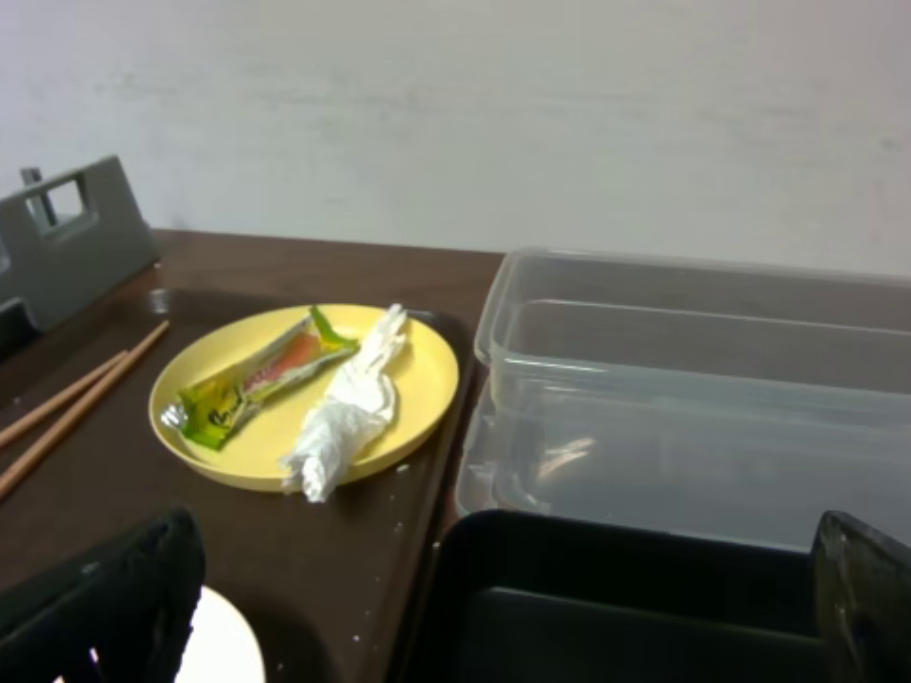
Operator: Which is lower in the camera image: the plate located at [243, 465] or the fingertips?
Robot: The fingertips
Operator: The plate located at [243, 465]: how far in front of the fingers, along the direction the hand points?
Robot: 0.207 meters
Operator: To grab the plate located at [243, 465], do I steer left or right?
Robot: Left
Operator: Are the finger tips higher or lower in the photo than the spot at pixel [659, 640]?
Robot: Higher
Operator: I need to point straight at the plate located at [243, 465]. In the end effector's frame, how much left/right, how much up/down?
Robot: 0.142 meters to the left; 0.134 meters down
